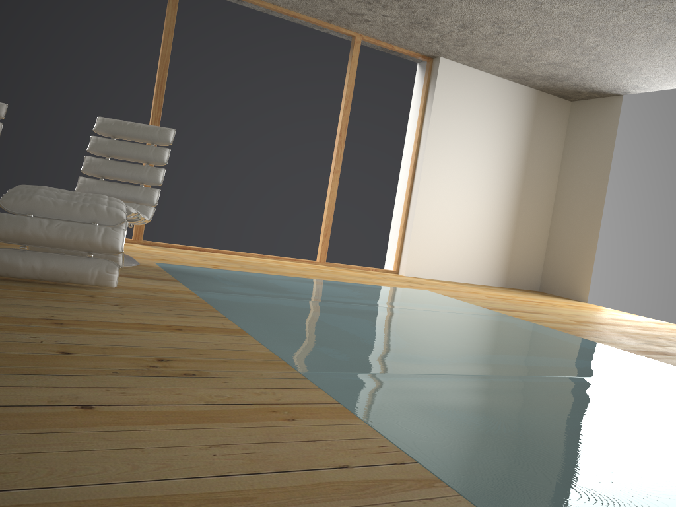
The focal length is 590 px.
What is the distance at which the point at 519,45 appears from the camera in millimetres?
5684

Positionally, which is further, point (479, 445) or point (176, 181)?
point (176, 181)

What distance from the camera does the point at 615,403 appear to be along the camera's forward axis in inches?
85.7

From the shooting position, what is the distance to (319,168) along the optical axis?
6059 mm

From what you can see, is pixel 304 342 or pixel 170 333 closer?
pixel 170 333

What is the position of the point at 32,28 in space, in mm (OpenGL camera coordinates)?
(-2482, 1681, -4746)

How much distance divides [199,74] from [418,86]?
2.46 meters

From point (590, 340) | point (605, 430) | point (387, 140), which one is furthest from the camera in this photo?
point (387, 140)

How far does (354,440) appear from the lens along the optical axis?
4.56 feet

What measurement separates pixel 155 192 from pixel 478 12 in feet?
10.2

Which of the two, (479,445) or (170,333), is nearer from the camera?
(479,445)

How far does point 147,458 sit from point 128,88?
4600mm

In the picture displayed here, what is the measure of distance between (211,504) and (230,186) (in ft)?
15.8

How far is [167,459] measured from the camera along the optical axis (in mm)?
1139

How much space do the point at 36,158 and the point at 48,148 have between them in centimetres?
13

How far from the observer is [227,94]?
18.2 ft

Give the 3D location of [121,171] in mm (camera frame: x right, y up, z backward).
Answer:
(-1511, 450, -4077)

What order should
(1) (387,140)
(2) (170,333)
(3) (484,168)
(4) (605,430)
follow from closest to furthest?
(4) (605,430), (2) (170,333), (1) (387,140), (3) (484,168)

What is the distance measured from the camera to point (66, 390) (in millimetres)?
1415

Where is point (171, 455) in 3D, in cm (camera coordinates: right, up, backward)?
(-33, -43, -116)

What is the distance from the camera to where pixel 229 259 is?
525 centimetres

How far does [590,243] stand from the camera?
22.7 ft

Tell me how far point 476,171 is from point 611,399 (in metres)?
4.84
